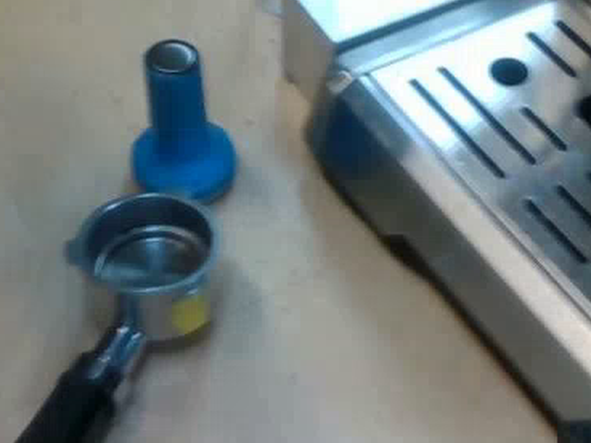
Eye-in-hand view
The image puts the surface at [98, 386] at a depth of 367 millimetres.
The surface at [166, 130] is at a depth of 442 millimetres.
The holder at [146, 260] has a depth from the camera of 416 millimetres.
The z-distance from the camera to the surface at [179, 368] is 403 millimetres.
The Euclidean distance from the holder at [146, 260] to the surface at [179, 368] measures 49 millimetres.
